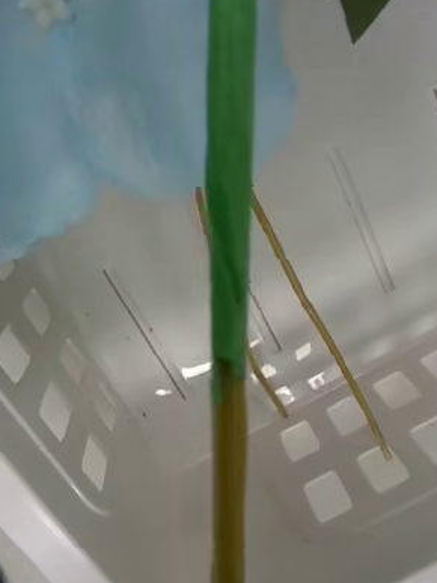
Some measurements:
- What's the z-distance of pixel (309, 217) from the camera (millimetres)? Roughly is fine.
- 269 mm
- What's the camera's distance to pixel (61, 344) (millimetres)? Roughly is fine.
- 251 mm
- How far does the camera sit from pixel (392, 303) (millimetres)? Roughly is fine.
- 286 mm
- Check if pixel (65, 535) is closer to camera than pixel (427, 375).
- yes
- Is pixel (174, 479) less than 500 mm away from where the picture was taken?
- yes
